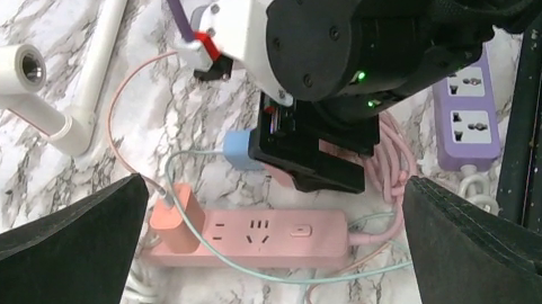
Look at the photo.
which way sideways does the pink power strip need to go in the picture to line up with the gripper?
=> right
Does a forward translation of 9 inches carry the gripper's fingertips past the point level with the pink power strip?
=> yes
